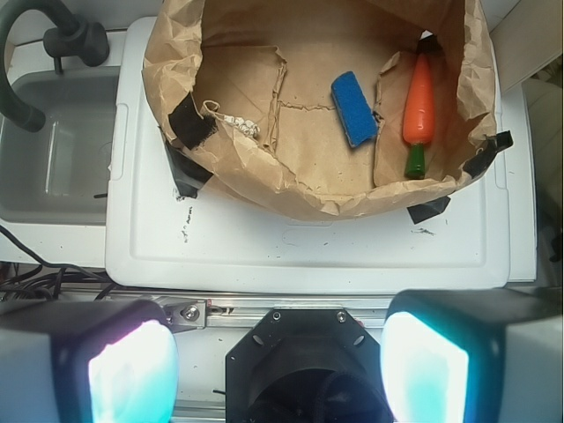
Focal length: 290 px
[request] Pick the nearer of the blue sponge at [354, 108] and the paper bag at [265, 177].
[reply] the paper bag
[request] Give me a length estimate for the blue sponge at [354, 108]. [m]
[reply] about 0.072 meters
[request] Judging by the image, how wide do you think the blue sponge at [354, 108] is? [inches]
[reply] about 1.2 inches
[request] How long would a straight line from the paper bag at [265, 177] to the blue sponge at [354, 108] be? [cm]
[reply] about 16.2 centimeters
